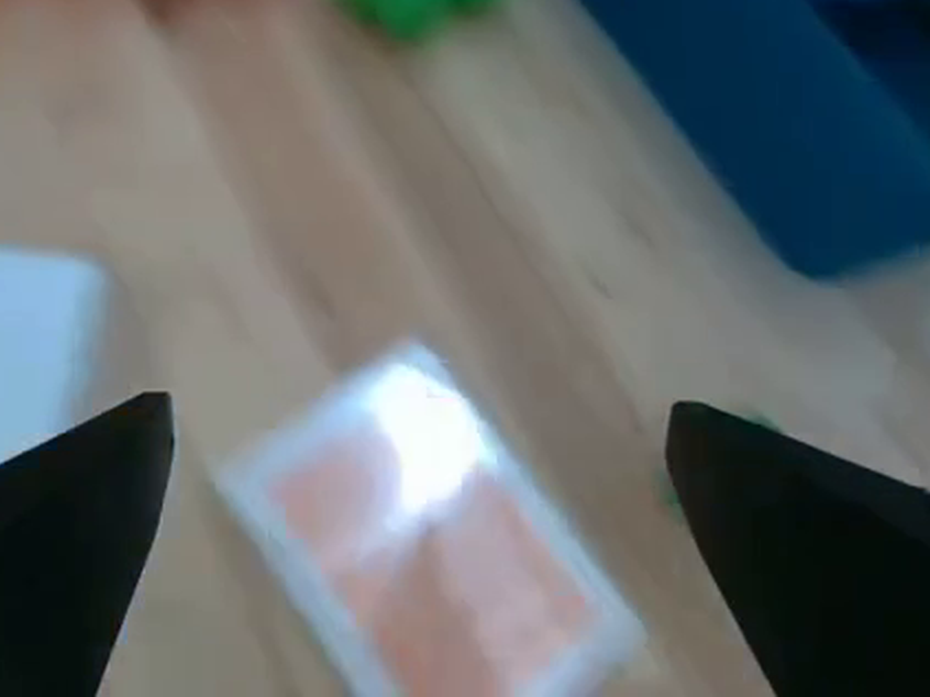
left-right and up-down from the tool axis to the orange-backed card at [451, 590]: right: 1.2 centimetres; down: 7.3 centimetres
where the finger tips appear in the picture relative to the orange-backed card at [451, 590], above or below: above
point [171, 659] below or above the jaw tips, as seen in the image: below
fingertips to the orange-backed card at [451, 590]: 8.8 centimetres
